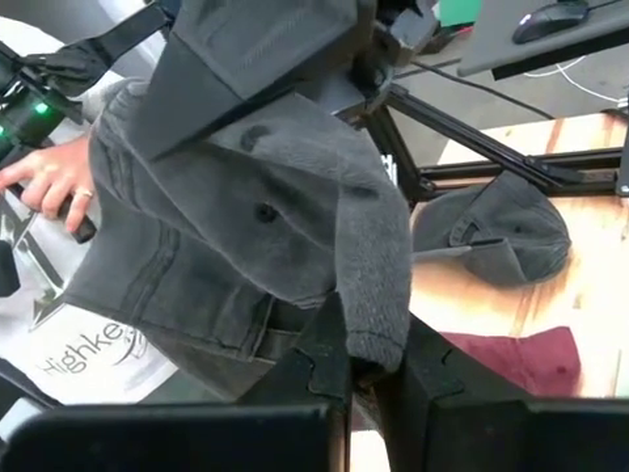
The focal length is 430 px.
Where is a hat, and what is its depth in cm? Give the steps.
Position in the image: (492, 227)
Endpoints: (428, 205), (568, 250)
Size in the image = √((568 - 428)² + (250 - 205)²) = 147 px
True size ≈ 21.2 cm
Distance from the camera = focal length × true size / size in the image = 430 × 21.2 / 147 = 62.0 cm
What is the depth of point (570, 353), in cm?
41.2
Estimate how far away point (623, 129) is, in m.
0.611
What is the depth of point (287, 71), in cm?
11.7
